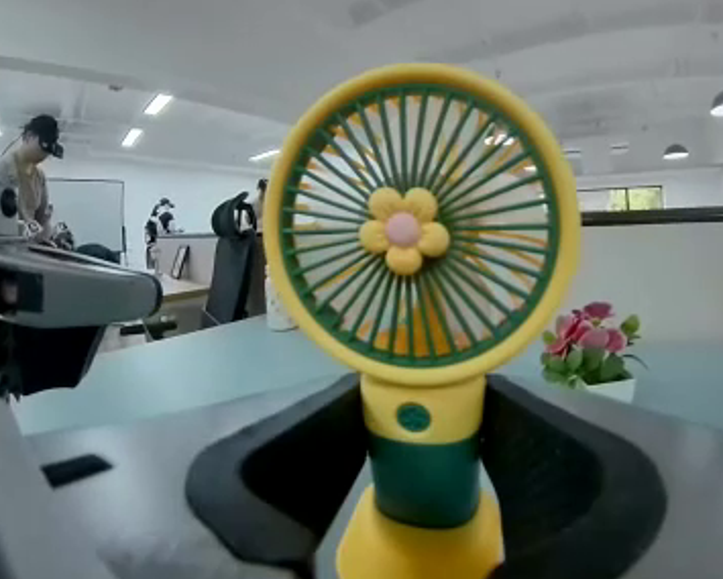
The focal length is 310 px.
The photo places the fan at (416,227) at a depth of 0.07 metres.
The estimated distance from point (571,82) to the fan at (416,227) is 5.66 metres.
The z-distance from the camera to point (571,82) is 3.38 metres.
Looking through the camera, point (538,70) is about 3.30 metres away.
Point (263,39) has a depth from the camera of 2.28 metres.
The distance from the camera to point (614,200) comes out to 4.25 metres.
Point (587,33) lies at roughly 2.26 metres from the camera.
